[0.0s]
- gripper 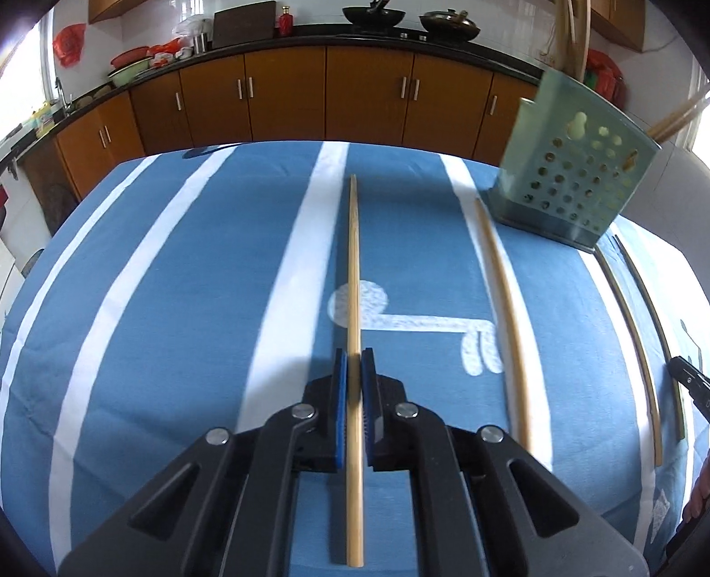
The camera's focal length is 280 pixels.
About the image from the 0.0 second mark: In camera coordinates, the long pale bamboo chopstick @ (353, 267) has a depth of 0.159 meters.
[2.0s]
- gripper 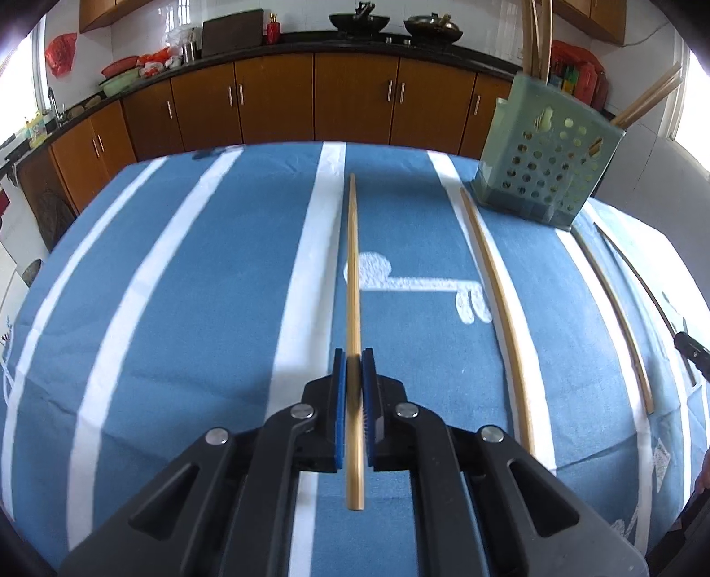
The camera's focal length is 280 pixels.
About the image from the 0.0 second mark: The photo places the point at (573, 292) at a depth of 0.166 meters.
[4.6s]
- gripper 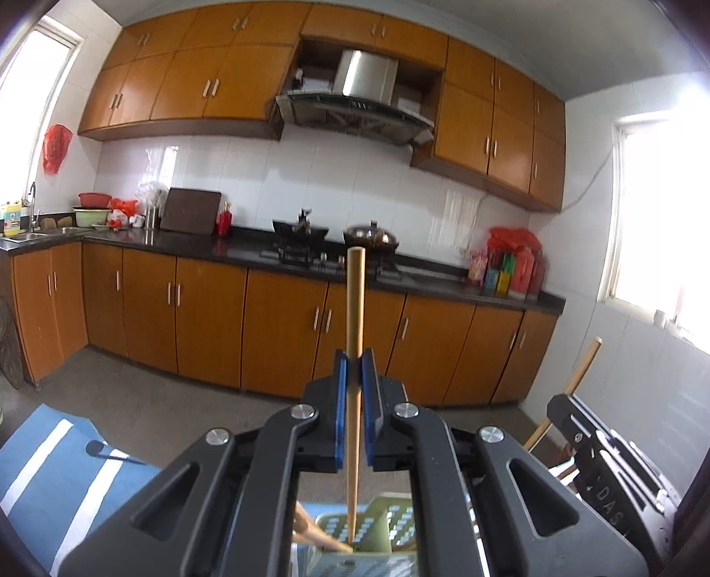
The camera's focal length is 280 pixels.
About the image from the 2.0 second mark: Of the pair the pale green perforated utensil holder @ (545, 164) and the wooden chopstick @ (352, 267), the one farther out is the pale green perforated utensil holder.
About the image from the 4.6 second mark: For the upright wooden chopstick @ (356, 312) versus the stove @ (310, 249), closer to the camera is the upright wooden chopstick.
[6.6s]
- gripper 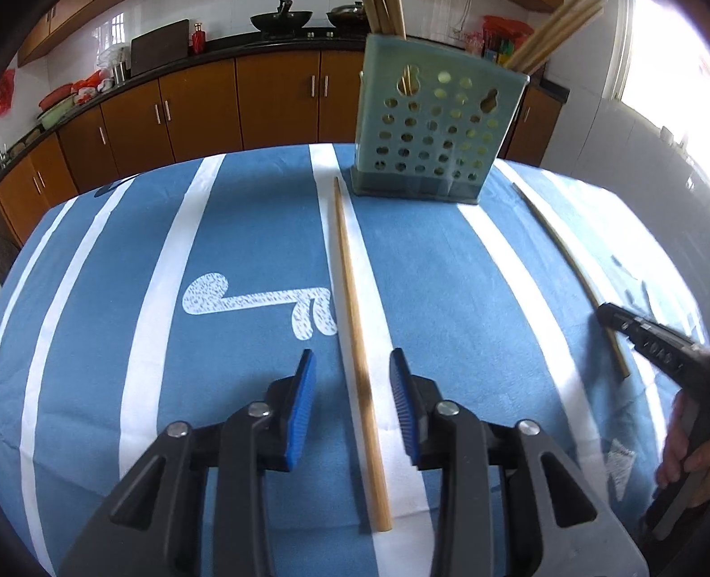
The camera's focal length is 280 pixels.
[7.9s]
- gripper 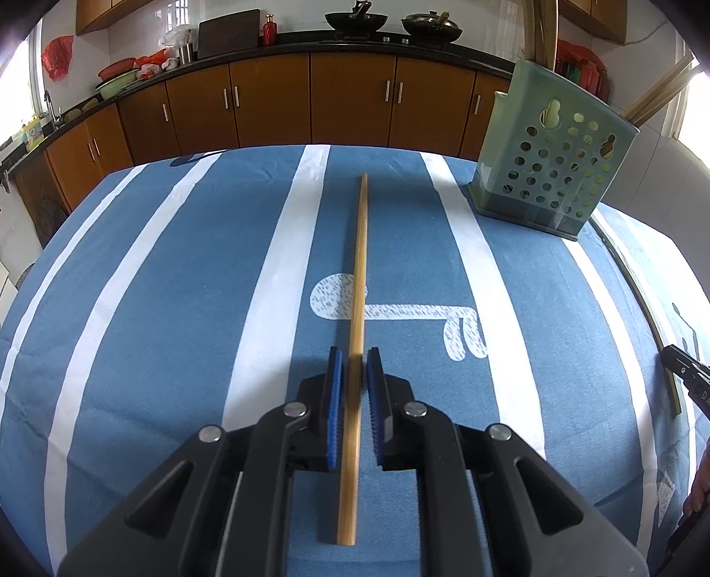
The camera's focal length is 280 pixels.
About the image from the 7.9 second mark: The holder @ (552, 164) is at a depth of 0.163 meters.
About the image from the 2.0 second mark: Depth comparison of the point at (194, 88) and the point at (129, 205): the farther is the point at (194, 88).
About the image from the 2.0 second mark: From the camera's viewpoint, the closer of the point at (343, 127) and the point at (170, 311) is the point at (170, 311).
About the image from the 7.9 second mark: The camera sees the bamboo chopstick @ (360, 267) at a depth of 0.160 meters.
